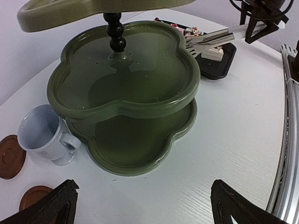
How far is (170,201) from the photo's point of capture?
0.226 metres

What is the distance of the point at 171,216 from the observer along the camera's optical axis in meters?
0.210

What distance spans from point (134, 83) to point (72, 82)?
91mm

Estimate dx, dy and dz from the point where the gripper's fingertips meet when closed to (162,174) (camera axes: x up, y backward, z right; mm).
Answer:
(-58, -163, 31)

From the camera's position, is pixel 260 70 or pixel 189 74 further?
pixel 260 70

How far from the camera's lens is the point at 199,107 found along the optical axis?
0.340 m

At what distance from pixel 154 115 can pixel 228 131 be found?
0.680ft

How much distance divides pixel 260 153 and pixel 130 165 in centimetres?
26.7

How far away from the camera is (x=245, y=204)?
0.191 feet

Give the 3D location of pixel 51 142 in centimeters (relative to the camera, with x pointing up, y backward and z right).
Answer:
(-4.6, -19.2, -13.1)

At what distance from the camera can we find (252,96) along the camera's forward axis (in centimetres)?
35.7

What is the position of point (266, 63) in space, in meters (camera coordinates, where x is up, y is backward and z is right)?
(0.170, -0.454, 0.454)

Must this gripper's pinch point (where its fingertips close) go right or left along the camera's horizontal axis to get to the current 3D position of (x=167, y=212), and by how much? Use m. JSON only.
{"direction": "right", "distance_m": 0.035}

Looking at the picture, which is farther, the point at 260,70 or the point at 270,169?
the point at 260,70

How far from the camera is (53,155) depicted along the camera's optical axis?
0.217 meters

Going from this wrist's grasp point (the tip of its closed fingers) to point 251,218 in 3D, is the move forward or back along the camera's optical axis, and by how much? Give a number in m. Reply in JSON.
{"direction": "back", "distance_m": 0.045}

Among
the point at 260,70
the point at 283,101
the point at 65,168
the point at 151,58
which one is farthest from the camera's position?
the point at 260,70

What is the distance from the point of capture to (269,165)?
24.4 cm

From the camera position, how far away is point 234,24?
630mm

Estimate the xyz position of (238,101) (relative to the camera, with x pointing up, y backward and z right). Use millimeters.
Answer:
(21, -348, 230)

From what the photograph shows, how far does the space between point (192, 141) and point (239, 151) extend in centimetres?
10.4

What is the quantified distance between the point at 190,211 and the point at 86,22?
2.146 ft

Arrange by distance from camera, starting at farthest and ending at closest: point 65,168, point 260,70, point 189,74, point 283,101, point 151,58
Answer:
point 260,70
point 283,101
point 65,168
point 151,58
point 189,74

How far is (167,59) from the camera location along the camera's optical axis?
229 mm

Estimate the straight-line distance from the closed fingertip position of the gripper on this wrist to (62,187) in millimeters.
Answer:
51

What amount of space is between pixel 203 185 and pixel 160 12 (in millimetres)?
787
